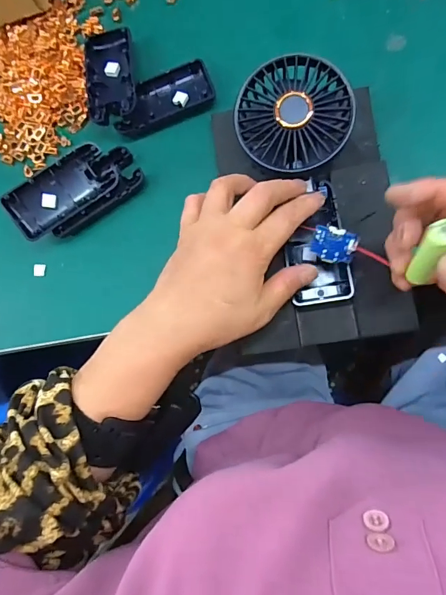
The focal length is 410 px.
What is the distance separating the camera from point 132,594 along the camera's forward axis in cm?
18.1

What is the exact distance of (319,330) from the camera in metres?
0.318

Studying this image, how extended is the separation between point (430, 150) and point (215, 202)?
207 mm

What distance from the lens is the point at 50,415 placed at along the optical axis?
0.261m

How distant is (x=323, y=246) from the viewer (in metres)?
0.297

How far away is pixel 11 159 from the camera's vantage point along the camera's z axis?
39.1 centimetres

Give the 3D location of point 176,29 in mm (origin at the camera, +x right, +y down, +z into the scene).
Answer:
(-45, -257, 395)

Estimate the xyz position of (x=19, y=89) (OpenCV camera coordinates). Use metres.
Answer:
(-0.195, -0.200, 0.394)

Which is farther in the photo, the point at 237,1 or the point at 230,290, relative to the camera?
the point at 237,1

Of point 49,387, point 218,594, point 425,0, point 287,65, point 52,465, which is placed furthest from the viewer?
point 425,0

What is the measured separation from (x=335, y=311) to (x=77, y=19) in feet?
1.226

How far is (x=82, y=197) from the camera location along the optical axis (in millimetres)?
362

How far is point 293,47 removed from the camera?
0.377 m

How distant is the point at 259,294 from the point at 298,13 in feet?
0.938

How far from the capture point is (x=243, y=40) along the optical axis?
1.266ft

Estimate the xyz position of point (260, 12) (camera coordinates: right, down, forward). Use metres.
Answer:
(0.035, -0.270, 0.388)

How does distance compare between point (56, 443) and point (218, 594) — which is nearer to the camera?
point (218, 594)

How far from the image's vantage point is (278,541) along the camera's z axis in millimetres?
194

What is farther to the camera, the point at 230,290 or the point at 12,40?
the point at 12,40

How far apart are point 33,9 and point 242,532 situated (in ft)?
1.578

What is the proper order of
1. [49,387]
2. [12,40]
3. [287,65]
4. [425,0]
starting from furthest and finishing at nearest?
1. [12,40]
2. [425,0]
3. [287,65]
4. [49,387]

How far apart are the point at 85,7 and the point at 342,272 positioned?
0.361 metres

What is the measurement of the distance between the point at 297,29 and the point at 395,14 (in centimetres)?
8.6
